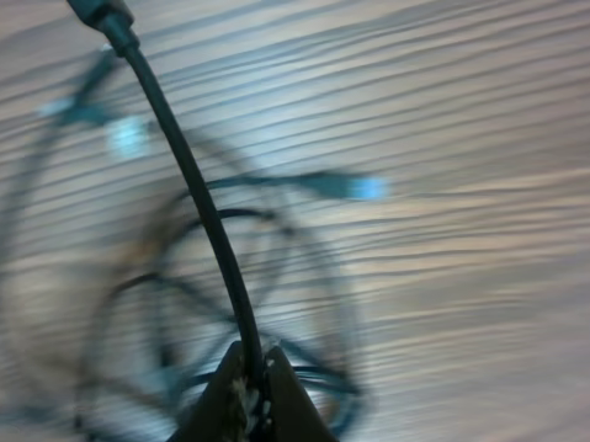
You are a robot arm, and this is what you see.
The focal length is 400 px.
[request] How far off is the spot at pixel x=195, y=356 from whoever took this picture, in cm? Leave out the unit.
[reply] 21.8
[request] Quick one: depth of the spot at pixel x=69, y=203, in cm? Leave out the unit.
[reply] 19.4
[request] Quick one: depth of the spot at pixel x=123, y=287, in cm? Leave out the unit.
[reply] 20.4
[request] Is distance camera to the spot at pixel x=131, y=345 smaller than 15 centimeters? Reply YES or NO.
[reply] NO
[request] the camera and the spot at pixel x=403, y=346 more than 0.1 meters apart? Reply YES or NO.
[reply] YES
